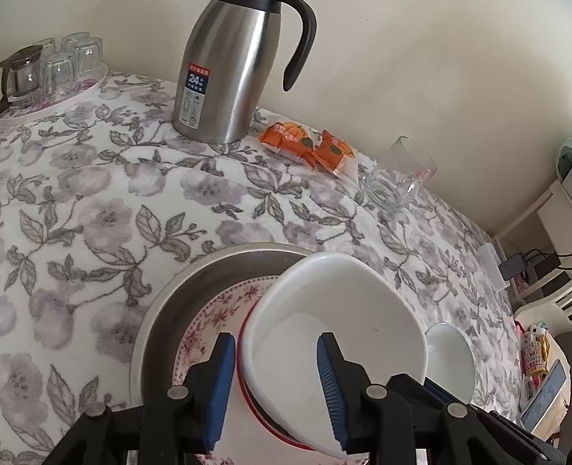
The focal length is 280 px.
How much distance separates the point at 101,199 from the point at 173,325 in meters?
0.190

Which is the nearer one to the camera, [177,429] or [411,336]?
[177,429]

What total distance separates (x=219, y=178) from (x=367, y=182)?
248 mm

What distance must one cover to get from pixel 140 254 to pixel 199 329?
4.68 inches

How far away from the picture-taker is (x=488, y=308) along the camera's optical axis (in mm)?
434

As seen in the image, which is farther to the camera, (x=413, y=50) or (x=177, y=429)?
(x=413, y=50)

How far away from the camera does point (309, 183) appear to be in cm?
39.1

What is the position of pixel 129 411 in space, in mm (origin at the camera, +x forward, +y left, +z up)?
(63, 49, -55)

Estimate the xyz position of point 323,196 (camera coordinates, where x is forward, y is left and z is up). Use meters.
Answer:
(0.393, -0.054, 0.052)

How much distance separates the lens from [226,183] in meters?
0.335

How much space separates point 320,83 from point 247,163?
256mm

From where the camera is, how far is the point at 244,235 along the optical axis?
0.314 metres

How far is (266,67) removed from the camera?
0.337 metres

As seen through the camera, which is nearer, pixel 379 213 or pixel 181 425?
pixel 181 425

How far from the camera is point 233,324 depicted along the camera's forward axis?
0.211m

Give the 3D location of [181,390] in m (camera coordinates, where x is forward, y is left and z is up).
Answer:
(0.071, 0.032, -0.048)

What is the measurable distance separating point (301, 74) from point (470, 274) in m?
0.514

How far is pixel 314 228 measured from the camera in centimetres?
36.3

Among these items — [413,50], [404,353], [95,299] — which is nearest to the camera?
[404,353]

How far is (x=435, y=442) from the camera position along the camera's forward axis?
56 mm

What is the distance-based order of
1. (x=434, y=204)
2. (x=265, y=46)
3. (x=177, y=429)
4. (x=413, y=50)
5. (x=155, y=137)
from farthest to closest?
(x=434, y=204) → (x=413, y=50) → (x=155, y=137) → (x=265, y=46) → (x=177, y=429)

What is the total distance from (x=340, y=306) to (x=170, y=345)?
11.9cm

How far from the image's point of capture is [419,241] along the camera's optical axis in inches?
17.32
